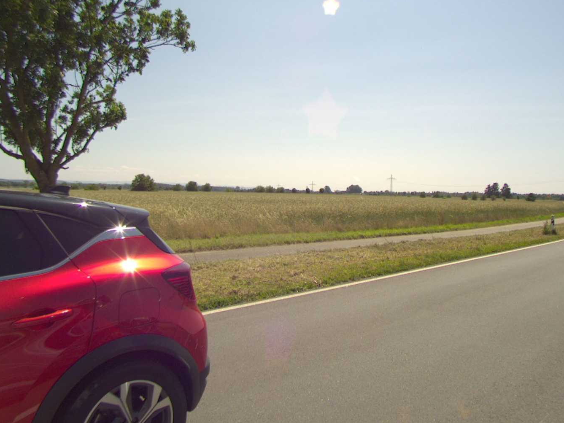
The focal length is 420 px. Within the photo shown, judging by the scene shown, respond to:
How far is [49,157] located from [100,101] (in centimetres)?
221

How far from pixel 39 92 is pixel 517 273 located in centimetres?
1234

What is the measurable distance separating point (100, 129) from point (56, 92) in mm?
2130

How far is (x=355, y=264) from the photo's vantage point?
389 inches

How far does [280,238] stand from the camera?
16.2 meters

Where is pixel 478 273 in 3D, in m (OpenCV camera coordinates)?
(4.22, 1.26, 9.15)

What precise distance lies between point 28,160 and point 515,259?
13.7 meters

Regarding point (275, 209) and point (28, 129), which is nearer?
point (28, 129)

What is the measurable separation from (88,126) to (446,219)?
23.7 meters

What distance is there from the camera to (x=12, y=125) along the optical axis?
11.2 meters

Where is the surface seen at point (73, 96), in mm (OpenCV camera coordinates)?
(-6831, -3615, 13428)

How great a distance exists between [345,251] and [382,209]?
12.7 metres

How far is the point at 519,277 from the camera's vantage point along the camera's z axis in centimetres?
868

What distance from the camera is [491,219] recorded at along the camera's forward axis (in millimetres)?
32143

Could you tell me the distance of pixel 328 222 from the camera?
20.9m

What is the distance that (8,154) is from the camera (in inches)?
471

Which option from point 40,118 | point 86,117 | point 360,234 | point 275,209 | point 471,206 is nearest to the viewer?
point 40,118

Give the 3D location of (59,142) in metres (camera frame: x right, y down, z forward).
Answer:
(-6.86, -2.05, 12.66)

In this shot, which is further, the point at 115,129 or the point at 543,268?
the point at 115,129

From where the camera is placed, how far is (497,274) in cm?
893

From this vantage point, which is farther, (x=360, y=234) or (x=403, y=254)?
(x=360, y=234)

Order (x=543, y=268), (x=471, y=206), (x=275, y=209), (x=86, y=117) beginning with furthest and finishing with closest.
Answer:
(x=471, y=206) > (x=275, y=209) > (x=86, y=117) > (x=543, y=268)

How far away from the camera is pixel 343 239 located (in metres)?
18.1
